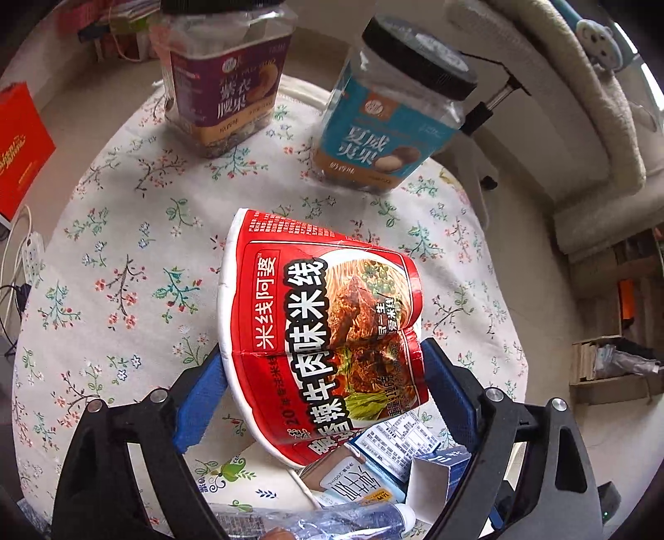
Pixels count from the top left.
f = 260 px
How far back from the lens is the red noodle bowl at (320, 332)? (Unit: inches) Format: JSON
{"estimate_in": 3.8}
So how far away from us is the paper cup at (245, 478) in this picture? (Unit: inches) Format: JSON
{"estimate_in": 4.5}
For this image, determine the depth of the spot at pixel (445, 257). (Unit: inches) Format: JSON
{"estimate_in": 10.0}
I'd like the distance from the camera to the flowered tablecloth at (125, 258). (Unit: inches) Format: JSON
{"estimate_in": 6.3}
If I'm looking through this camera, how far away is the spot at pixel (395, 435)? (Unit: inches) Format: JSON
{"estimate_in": 7.0}
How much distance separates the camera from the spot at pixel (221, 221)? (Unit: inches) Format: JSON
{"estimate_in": 7.7}
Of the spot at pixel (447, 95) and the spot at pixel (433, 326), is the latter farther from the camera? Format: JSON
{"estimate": true}
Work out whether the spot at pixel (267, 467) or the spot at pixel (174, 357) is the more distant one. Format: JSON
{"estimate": "spot at pixel (174, 357)"}
